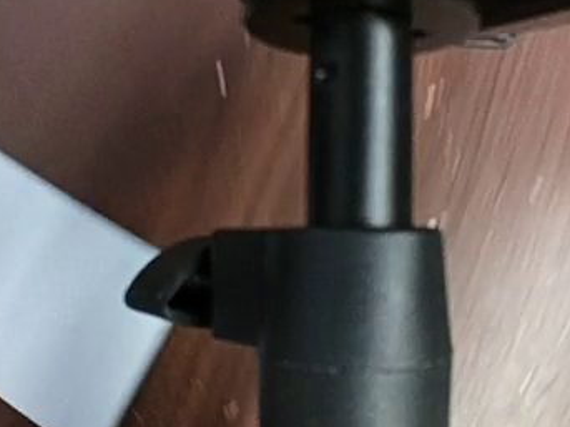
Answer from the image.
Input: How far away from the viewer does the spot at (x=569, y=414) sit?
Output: about 18 centimeters
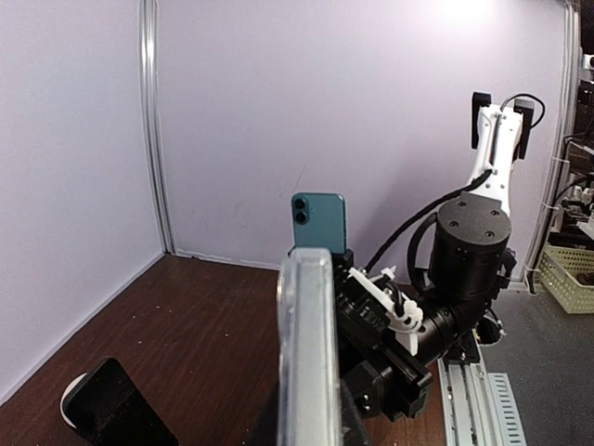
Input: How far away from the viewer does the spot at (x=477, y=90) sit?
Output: about 55 centimeters
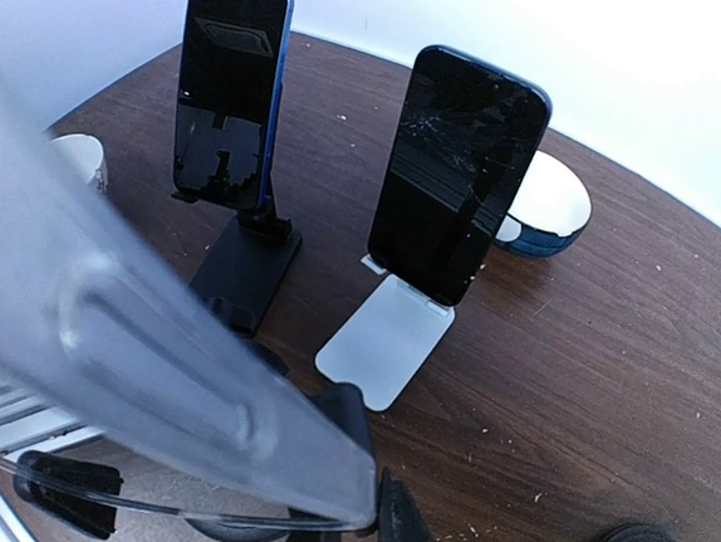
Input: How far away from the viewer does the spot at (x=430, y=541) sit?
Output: about 7 centimeters
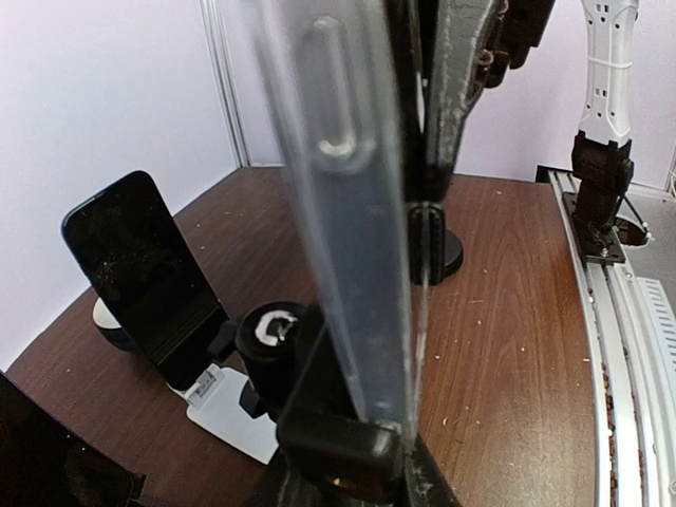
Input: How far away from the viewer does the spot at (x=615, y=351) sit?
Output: about 29 centimeters
